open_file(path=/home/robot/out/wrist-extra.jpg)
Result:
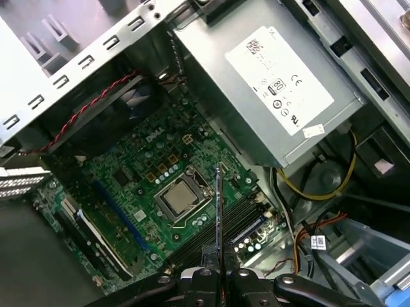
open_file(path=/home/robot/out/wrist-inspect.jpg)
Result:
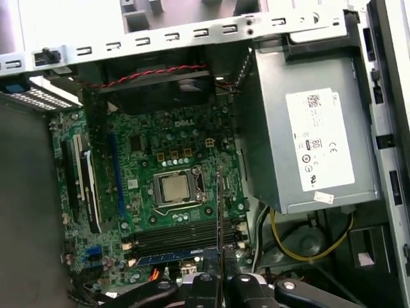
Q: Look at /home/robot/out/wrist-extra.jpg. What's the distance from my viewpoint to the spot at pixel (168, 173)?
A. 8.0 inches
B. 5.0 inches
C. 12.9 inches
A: C
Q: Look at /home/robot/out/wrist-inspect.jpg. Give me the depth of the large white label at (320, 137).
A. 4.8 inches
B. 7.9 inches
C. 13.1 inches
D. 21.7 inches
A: B
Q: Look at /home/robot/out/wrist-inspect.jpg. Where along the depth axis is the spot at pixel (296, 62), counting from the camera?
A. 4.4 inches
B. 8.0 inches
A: B
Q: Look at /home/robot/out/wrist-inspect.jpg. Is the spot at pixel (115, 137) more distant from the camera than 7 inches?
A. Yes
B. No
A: A
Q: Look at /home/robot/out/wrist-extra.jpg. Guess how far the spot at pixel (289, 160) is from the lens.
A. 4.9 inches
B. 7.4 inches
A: B
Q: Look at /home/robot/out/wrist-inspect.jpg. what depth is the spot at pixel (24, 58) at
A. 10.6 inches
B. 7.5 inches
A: B
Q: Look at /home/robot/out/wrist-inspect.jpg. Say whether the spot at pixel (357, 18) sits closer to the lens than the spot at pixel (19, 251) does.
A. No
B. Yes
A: B
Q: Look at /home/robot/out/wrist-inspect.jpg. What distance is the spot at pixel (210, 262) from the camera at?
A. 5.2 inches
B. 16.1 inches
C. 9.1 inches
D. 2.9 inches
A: A
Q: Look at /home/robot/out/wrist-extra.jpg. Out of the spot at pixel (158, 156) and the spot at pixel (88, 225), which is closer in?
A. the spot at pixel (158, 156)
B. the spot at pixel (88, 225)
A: B
